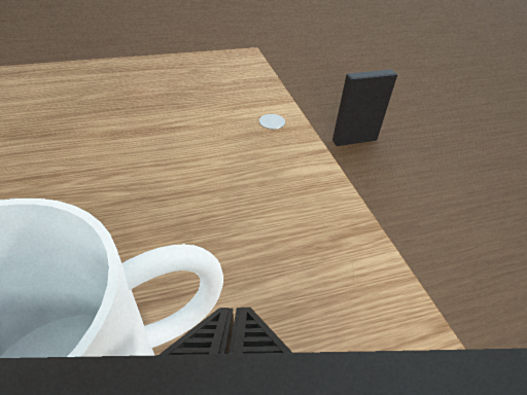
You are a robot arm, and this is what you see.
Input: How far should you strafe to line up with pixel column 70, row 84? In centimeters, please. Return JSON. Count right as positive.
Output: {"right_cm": -18.2}
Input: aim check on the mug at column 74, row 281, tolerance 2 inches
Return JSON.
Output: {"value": false}
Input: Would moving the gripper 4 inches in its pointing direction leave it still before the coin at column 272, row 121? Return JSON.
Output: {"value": true}
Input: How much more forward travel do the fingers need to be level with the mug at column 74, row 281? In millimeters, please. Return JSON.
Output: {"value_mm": 54}
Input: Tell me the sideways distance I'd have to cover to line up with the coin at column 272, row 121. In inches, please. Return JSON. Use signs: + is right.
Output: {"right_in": 0.6}
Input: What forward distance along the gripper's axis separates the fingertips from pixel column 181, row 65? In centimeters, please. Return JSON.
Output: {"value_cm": 31.7}
